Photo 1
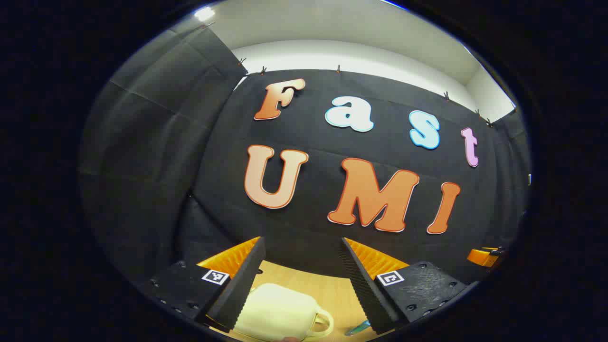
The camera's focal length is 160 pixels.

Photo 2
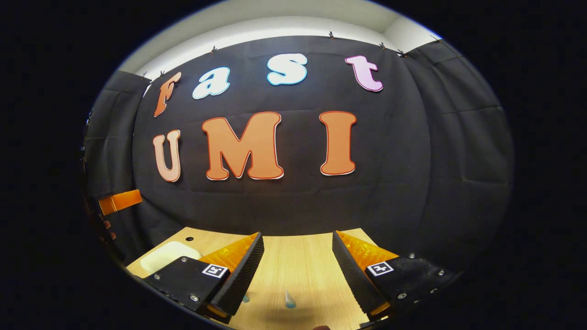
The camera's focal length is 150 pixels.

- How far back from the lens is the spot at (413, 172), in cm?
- That's 53.2 cm.
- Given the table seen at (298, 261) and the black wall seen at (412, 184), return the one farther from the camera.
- The black wall.
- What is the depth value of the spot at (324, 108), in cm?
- The camera is 53.3 cm from the spot at (324, 108).
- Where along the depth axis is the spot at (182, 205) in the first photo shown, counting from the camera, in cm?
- Around 69.1 cm.
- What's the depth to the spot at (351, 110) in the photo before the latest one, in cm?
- Close to 69.1 cm.
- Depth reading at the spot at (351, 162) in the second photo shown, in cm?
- The spot at (351, 162) in the second photo shown sits about 57.0 cm away.
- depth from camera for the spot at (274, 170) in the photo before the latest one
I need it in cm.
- It's about 71.6 cm away.
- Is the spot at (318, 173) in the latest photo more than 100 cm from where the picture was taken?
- nope
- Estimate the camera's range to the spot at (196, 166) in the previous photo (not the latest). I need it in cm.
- 78.2 cm from the camera.
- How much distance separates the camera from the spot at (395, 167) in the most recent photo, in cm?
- About 56.9 cm from the camera.
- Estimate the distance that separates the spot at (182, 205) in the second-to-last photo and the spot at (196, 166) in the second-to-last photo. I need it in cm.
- My estimate is 29.5 cm.
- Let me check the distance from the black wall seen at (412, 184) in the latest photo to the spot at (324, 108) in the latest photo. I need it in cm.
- Around 58.1 cm, point to point.
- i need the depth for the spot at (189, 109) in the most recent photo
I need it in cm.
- About 51.4 cm.
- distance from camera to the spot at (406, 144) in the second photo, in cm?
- The camera is 53.9 cm from the spot at (406, 144) in the second photo.
